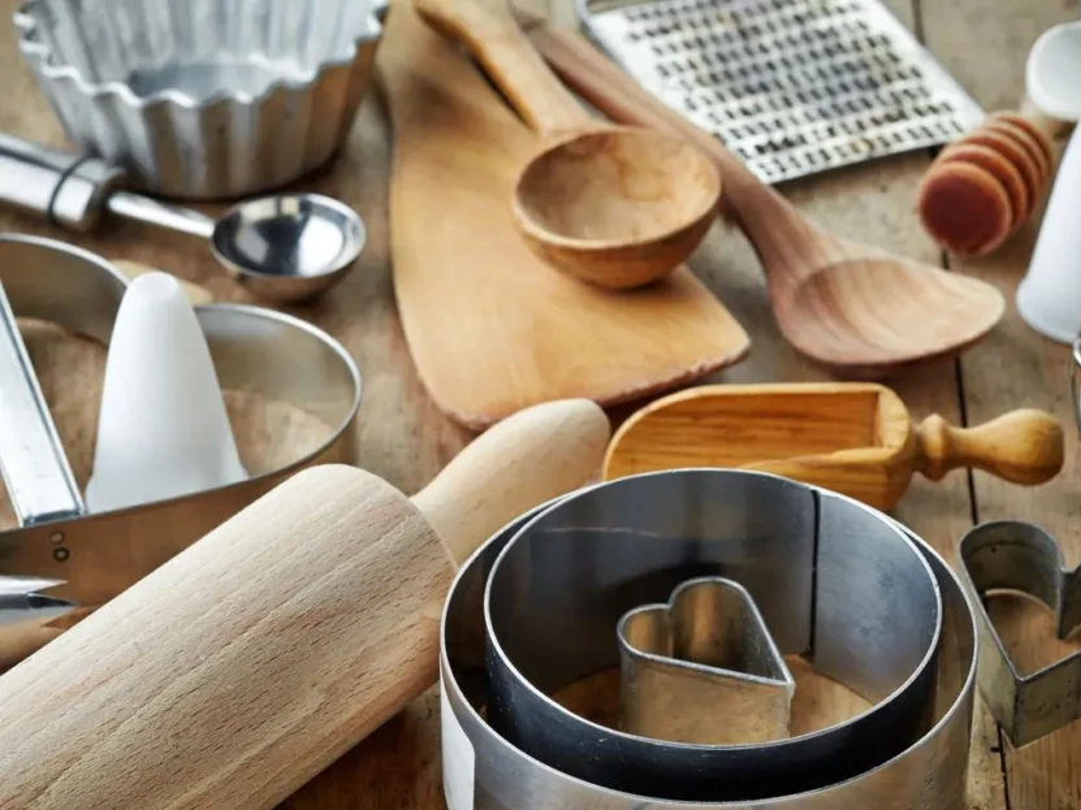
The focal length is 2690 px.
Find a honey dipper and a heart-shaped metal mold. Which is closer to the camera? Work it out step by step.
Honey dipper: at (989, 182), depth ≈ 72.1 cm
Heart-shaped metal mold: at (703, 668), depth ≈ 54.7 cm
Compare the depths: 54.7 < 72.1
Closer to the camera: heart-shaped metal mold
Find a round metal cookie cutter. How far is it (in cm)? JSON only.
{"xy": [749, 545], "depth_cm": 59.2}
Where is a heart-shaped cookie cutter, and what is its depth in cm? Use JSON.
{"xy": [1069, 606], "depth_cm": 61.8}
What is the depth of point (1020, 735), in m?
0.590
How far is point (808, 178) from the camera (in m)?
0.776
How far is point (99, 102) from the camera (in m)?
0.717
